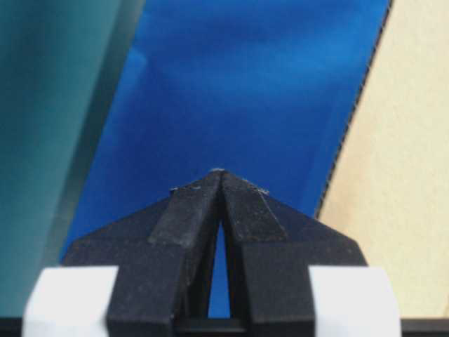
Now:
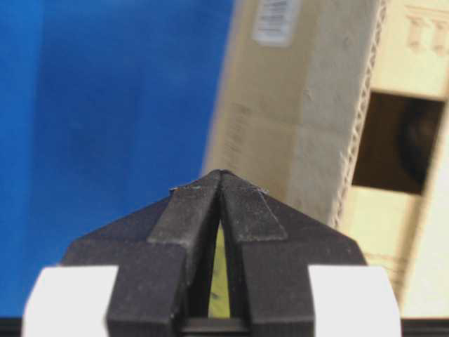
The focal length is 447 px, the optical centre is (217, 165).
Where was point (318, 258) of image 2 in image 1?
on the gripper
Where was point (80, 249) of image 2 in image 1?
on the gripper
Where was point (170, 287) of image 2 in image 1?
on the gripper
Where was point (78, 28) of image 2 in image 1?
[260, 106]
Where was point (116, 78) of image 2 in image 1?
[290, 161]
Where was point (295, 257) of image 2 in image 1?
on the gripper
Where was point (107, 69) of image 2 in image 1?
[282, 150]
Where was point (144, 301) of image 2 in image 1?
on the gripper
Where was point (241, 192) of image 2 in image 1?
on the gripper
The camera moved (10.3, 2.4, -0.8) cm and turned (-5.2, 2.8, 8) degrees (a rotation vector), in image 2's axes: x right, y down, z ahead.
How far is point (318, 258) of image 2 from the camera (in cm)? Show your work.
Same point in image 1: it moves with the camera, so can't triangulate
Depth ~ 7.5 cm
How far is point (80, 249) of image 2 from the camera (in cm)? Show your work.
Same point in image 1: it moves with the camera, so can't triangulate
Depth ~ 7.6 cm
